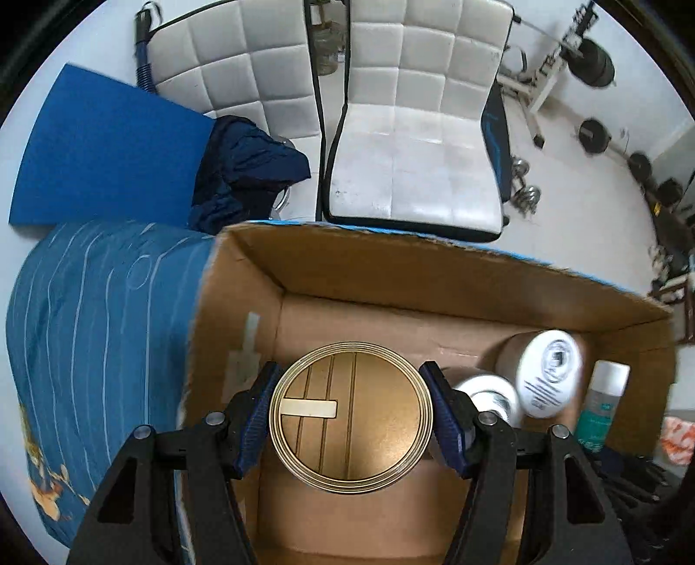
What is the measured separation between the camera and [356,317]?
0.20 m

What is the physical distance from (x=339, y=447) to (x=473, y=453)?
46mm

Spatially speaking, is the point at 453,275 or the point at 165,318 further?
the point at 165,318

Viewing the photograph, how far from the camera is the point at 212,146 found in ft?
1.58

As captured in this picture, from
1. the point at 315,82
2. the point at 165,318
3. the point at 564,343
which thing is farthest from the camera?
the point at 315,82

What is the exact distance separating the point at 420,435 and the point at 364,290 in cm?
9.7

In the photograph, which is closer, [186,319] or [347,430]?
[347,430]

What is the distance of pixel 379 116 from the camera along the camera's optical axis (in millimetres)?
615

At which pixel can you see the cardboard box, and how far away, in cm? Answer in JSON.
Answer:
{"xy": [456, 270], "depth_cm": 11.4}

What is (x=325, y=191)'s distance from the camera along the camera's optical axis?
0.58 meters

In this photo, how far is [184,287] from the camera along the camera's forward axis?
197 millimetres

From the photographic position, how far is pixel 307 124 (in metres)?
0.56

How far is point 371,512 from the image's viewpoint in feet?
0.54

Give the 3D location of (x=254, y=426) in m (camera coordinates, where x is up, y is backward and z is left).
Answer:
(-0.045, -0.078, 0.032)

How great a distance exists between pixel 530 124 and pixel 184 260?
1899 millimetres

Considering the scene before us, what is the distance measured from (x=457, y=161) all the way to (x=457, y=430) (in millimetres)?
698

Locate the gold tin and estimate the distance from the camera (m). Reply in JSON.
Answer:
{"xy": [350, 418], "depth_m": 0.089}

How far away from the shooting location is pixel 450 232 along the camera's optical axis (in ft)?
1.90

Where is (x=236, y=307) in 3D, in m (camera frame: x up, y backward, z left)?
(-0.008, -0.126, 0.057)
